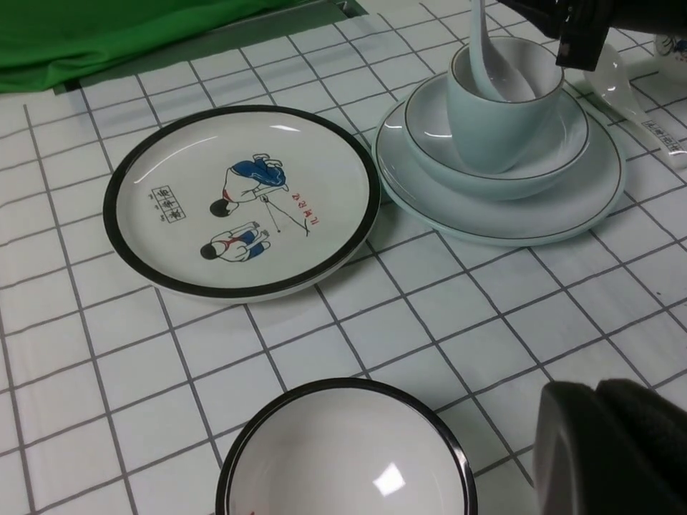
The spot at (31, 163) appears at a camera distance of 49.9cm.
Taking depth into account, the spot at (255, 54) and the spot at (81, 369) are 33.8cm apart.
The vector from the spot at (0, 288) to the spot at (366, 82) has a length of 33.2cm.
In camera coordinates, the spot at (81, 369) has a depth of 38.3cm.
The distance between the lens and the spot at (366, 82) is 56.7cm.
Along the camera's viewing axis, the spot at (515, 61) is 44.8cm out.
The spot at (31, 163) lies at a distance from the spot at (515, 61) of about 36.7cm.
